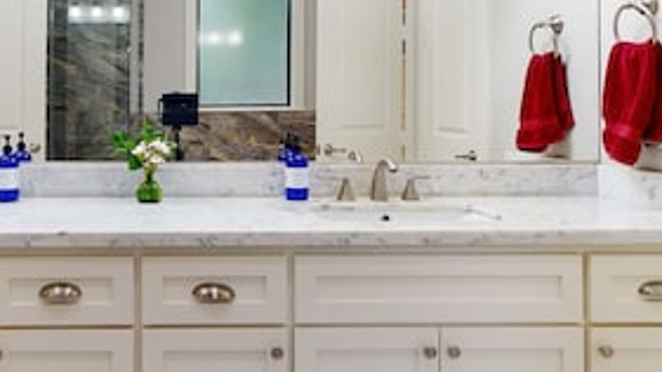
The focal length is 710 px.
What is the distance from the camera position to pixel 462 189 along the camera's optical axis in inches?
96.2

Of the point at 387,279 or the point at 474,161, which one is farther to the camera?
the point at 474,161

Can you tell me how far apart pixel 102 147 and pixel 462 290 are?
114cm

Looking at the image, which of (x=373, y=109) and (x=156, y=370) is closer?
(x=156, y=370)

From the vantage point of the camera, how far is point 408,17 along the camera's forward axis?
235 cm

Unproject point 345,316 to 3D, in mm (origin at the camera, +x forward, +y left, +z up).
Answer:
(1748, -20, -300)

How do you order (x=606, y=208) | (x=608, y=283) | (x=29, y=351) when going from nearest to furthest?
(x=29, y=351) < (x=608, y=283) < (x=606, y=208)

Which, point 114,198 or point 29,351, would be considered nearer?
point 29,351

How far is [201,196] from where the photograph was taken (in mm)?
2247

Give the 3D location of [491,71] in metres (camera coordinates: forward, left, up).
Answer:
(2.44, -0.50, 0.38)

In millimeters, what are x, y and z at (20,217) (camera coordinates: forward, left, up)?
(1752, 808, -90)

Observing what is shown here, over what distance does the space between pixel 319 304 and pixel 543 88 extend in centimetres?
116

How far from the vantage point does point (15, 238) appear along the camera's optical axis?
153 centimetres

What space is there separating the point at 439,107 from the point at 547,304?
0.78m

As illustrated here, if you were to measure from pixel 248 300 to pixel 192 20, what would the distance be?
0.98 metres

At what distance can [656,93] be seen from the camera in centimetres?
215

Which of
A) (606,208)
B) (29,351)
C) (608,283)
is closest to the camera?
(29,351)

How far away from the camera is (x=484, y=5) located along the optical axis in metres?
2.42

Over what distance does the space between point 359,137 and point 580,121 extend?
72cm

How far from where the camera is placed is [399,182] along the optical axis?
2384 mm

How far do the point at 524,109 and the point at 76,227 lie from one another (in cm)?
152

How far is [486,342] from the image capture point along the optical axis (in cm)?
182

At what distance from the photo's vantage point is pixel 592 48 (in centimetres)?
247
